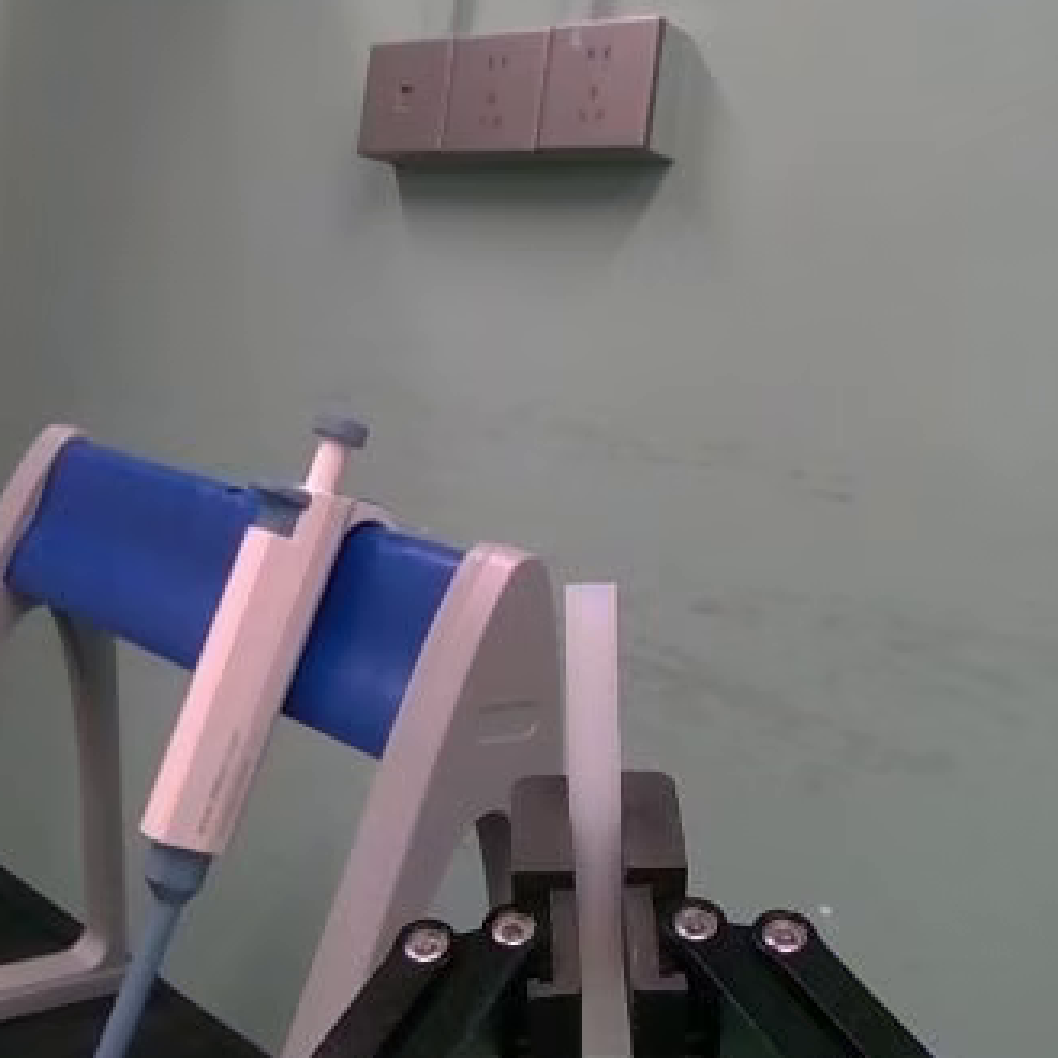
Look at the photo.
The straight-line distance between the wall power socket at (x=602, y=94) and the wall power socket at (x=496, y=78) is 95mm.
